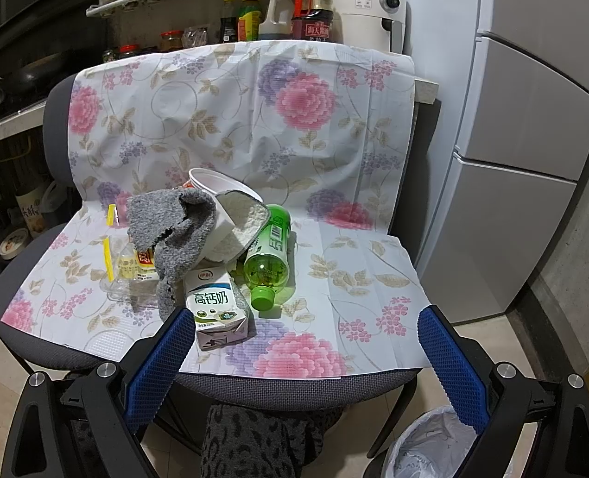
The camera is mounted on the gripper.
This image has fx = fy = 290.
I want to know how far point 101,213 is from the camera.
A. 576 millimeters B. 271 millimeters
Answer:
A. 576 millimeters
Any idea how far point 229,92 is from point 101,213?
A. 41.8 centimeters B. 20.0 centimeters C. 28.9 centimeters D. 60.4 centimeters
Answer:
A. 41.8 centimeters
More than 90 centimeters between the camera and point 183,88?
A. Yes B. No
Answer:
B. No
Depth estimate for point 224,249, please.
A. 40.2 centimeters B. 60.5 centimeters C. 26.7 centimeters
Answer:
A. 40.2 centimeters
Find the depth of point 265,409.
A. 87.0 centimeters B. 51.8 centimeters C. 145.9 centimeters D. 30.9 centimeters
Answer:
D. 30.9 centimeters
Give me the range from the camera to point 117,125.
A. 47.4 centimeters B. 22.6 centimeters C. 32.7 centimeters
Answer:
A. 47.4 centimeters
